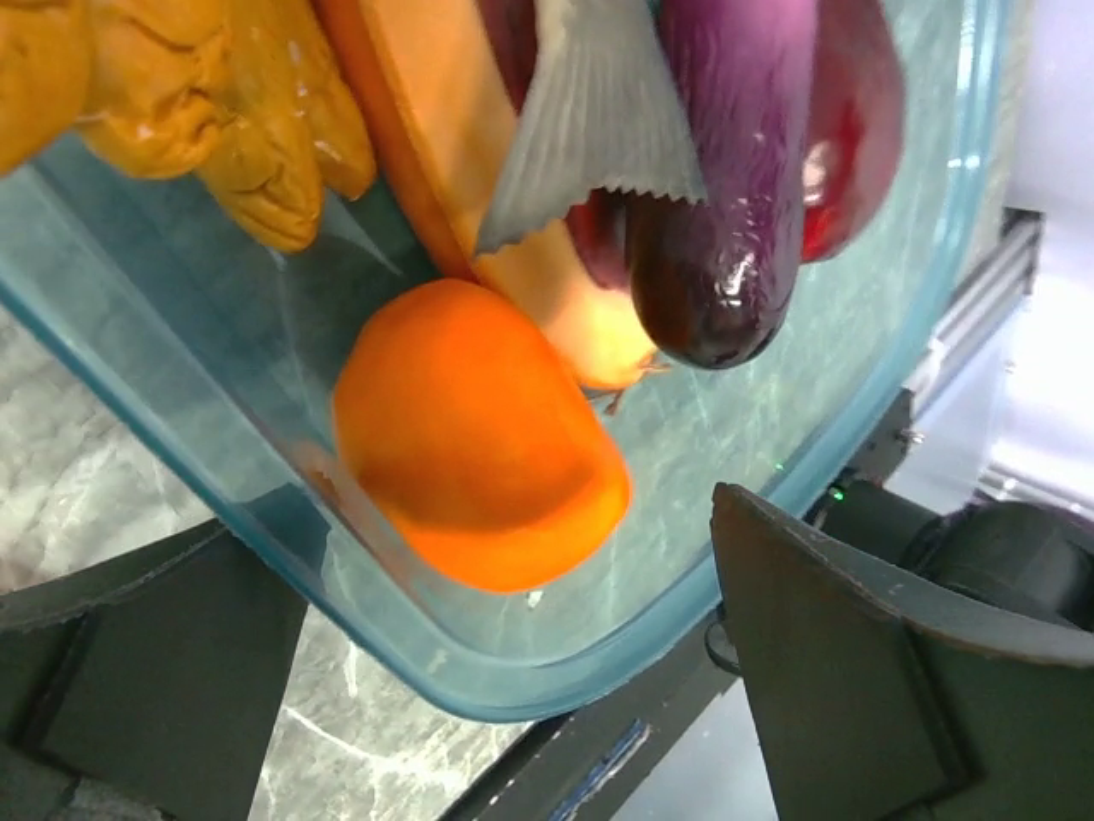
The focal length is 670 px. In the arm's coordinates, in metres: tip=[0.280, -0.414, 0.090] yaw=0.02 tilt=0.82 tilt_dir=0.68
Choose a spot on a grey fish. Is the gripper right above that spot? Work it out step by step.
Grey fish: pixel (602, 124)
Spot straight below the gripper: (518, 494)
Error right in the image: about 0.018 m
Error up in the image: about 0.076 m
Image right, in the arm's axes = (cos(yaw), sin(yaw)) = (cos(0.02), sin(0.02)) = (1.000, 0.020)
Image up, in the arm's axes = (-sin(yaw), cos(yaw)) = (-0.020, 1.000)
Move = error right * image right + error up * image up = 0.018 * (1.000, 0.020) + 0.076 * (-0.020, 1.000) = (0.016, 0.076) m
Goal = tip + move = (0.280, -0.414) + (0.016, 0.076) = (0.296, -0.338) m
Length of the move = sqrt(0.016^2 + 0.076^2) = 0.078 m
Lined up (within 0.02 m)? 0.078 >= 0.02, so no
